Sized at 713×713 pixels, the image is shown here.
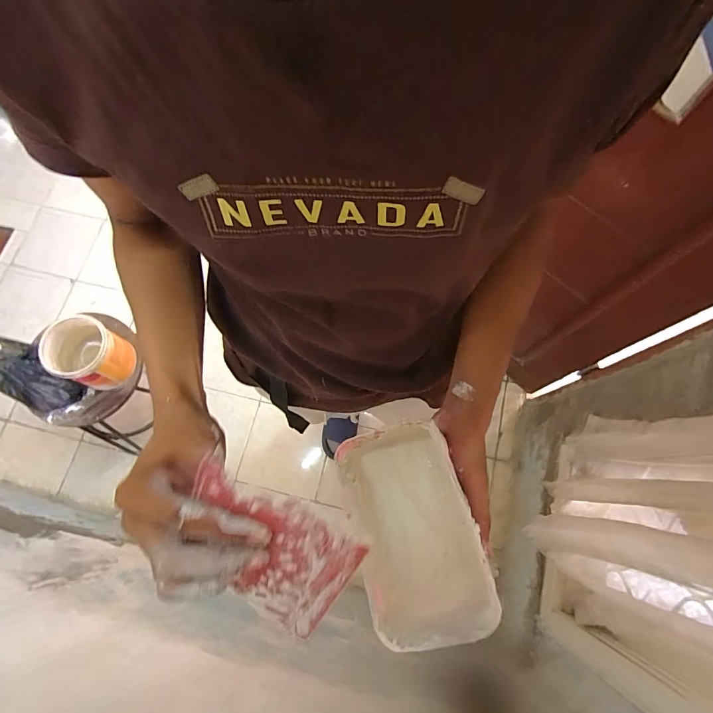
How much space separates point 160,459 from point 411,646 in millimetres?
256

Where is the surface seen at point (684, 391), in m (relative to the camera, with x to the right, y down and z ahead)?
(0.597, 0.063, 0.748)

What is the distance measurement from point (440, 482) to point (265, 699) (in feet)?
1.69

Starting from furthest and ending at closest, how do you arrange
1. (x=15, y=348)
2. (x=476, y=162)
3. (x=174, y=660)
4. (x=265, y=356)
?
(x=15, y=348) > (x=174, y=660) > (x=265, y=356) > (x=476, y=162)

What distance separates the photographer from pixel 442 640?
340mm

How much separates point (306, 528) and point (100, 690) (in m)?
0.62

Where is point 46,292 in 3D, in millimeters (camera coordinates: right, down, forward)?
(-1241, -256, 1645)

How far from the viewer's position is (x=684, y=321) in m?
0.80

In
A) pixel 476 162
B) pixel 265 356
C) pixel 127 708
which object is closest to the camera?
pixel 476 162

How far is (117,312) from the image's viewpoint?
1672 mm

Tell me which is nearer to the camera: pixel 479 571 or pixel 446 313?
pixel 479 571

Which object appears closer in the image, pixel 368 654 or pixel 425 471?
pixel 425 471

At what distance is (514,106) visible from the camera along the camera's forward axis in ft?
0.69

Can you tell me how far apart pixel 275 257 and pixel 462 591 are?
0.35 m

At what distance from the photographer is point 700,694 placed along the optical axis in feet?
1.98

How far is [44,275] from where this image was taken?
1684mm

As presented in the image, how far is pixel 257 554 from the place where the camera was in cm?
24.5

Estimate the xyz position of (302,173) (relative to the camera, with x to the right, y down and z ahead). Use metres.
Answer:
(-0.031, -0.105, 0.235)

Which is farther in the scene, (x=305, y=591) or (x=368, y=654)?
(x=368, y=654)

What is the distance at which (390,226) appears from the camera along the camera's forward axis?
10.70 inches

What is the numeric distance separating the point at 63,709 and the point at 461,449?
2.041ft

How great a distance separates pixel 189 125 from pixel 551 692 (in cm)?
125.0
